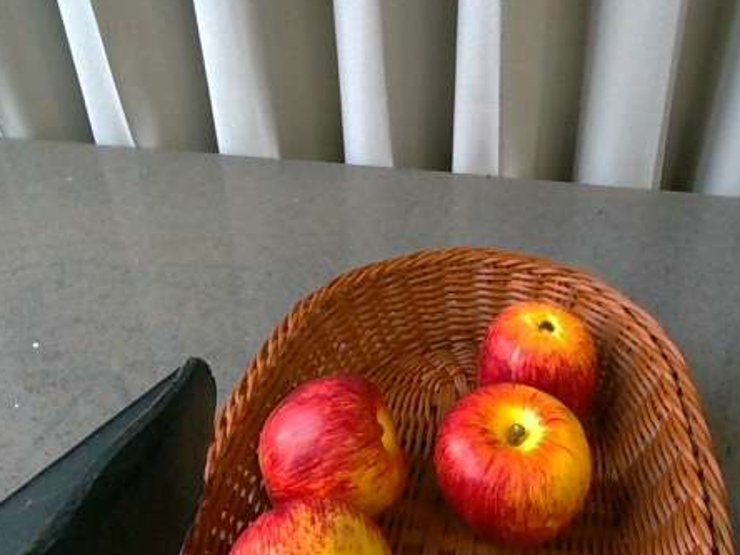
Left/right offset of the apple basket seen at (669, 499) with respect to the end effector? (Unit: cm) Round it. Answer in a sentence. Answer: The left-right offset of the apple basket seen at (669, 499) with respect to the end effector is 11 cm right.
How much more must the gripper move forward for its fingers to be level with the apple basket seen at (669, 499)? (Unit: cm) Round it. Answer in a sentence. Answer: Projected onto the approach axis, the distance from the fingertips to the apple basket seen at (669, 499) comes to 13 cm.
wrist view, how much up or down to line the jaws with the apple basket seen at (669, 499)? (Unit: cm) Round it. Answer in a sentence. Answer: To bring the jaws onto the apple basket seen at (669, 499) vertically in the wrist view, the gripper should travel 19 cm down.
